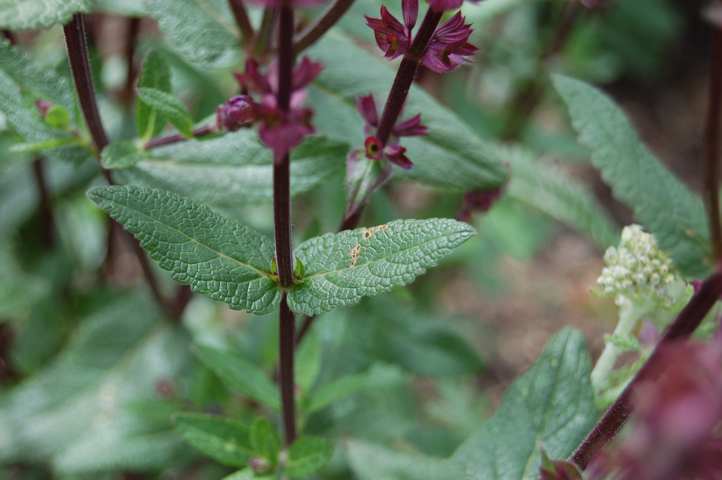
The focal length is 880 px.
(1) What distance is the hairy stem at [97, 125] from the camera at? Answer in a sentence.
Solution: The camera is separated from the hairy stem at [97, 125] by 274 mm.
(2) How far back from the lens is the green leaf at [235, 167]? Answer in a sentence.
Solution: Measured from the camera, the green leaf at [235, 167] is 287 mm away.
(3) What's the distance to the dark purple stem at [44, 205] from the camera position? Answer in a sentence.
Solution: The depth of the dark purple stem at [44, 205] is 384 mm.
(4) So how far away from us is the pair of opposite leaves at [253, 252] in this picture? Answer in a sentence.
Solution: The scene depth at the pair of opposite leaves at [253, 252] is 239 mm.
(5) what depth is point [50, 255] at
Answer in a sentence.
Solution: Along the camera's viewing axis, point [50, 255] is 407 mm out.
